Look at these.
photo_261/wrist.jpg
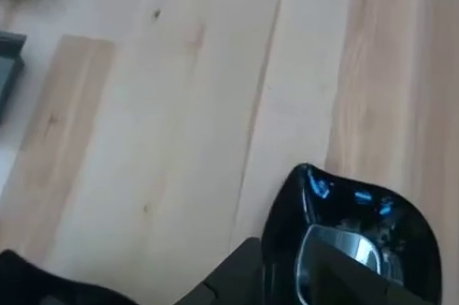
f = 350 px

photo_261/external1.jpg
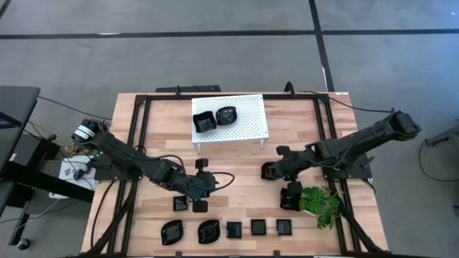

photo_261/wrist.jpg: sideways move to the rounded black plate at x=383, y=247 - right 51 millimetres
